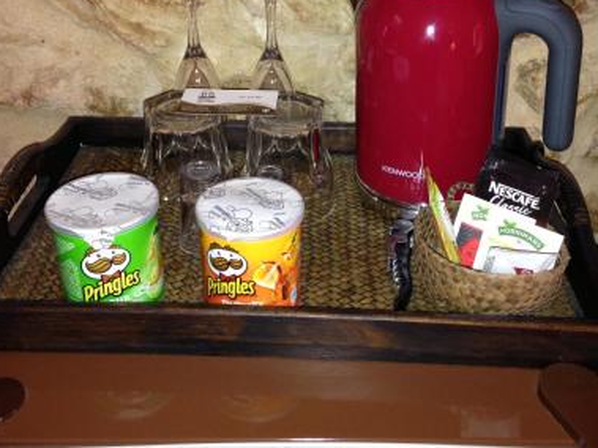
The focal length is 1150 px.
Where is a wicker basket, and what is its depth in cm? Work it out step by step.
Pixel: (478, 283)
Edge pixels: (412, 264), (553, 298)
Size in the image = √((553 − 412)² + (298 − 264)²) = 145 px
Real size ≈ 9.8 cm
Depth = focal length × real size ÷ size in the image = 1150 × 9.8 ÷ 145 = 77.7 cm
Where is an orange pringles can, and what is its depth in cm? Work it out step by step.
Pixel: (251, 242)
Edge pixels: (248, 177), (253, 303)
Size in the image = √((253 − 248)² + (303 − 177)²) = 126 px
Real size ≈ 8.5 cm
Depth = focal length × real size ÷ size in the image = 1150 × 8.5 ÷ 126 = 77.6 cm
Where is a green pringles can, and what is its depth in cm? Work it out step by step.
Pixel: (108, 238)
Edge pixels: (92, 175), (123, 300)
Size in the image = √((123 − 92)² + (300 − 175)²) = 129 px
Real size ≈ 8.8 cm
Depth = focal length × real size ÷ size in the image = 1150 × 8.8 ÷ 129 = 78.4 cm
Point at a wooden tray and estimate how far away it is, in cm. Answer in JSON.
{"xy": [254, 330], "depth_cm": 77.9}
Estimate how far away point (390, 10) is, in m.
0.837
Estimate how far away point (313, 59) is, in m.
1.027
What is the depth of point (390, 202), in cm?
91.3
